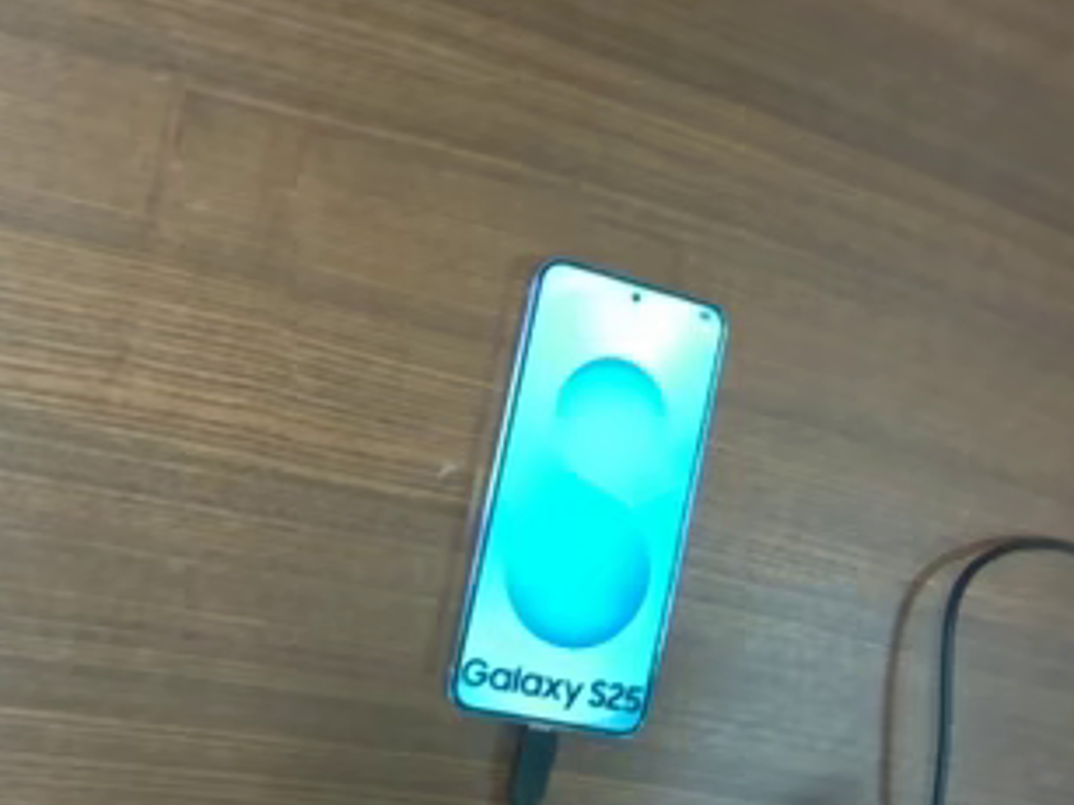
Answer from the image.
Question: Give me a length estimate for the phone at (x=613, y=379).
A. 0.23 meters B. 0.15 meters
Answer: B. 0.15 meters

